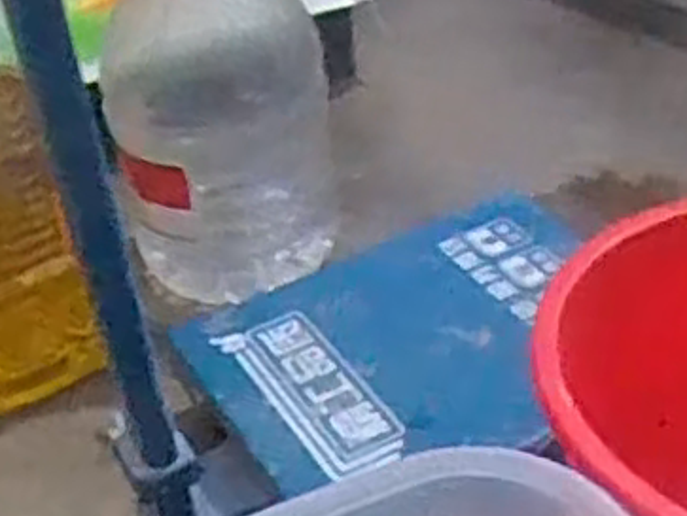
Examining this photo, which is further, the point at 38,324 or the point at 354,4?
the point at 354,4

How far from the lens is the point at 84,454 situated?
1090 millimetres

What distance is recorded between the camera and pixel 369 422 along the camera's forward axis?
38.58 inches

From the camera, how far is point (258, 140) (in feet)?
4.002

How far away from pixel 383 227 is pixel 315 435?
1.580 ft

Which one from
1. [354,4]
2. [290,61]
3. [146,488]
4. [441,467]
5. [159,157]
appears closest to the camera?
[441,467]

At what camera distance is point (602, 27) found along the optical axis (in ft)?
5.502

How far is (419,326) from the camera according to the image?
42.60 inches

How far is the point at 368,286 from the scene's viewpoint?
3.673 ft

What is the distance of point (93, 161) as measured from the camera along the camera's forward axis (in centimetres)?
78.8

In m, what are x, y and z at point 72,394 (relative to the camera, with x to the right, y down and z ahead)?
(-0.275, 0.139, 1.193)

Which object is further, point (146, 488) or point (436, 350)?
point (436, 350)

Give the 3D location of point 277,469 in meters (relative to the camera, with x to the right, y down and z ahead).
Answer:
(-0.053, 0.170, 0.944)

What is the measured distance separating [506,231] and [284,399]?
30.8 centimetres

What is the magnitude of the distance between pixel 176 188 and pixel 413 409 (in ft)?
1.101

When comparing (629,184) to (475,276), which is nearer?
(475,276)

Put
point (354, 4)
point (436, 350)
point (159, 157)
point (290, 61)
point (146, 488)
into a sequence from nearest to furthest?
point (146, 488)
point (436, 350)
point (159, 157)
point (290, 61)
point (354, 4)

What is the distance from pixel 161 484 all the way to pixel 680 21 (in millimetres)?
1230

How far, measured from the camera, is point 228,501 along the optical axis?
3.204 ft

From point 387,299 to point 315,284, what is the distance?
0.070 metres

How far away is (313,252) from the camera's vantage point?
1307 mm

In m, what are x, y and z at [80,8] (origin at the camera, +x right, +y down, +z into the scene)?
(-0.324, -0.308, 1.454)

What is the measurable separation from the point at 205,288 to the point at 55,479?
292 mm
